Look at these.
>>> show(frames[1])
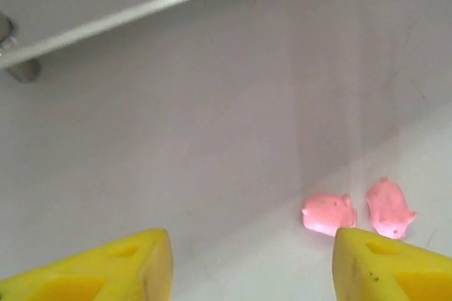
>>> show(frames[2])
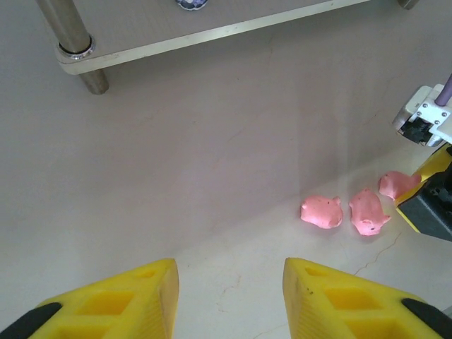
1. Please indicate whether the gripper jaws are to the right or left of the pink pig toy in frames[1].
left
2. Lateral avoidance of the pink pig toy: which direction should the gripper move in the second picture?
left
